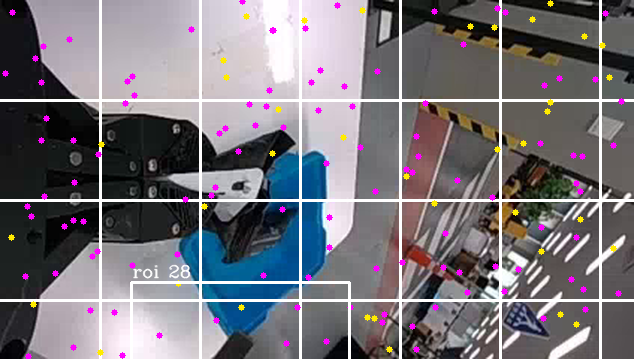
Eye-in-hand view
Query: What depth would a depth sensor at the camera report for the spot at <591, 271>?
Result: 17.9 feet from the camera.
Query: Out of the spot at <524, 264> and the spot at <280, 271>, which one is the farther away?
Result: I'd go with the spot at <524, 264>.
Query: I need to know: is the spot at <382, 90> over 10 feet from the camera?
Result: nope
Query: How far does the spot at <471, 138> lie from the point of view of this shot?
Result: Maybe 14.4 feet.
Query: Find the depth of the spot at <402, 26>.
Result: Depth: 6.5 feet.
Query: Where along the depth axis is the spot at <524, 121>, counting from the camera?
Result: About 7.1 feet from the camera.
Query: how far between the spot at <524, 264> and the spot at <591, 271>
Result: I'd say 9.6 feet.
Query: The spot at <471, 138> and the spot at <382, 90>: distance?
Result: I'd say 9.0 feet.
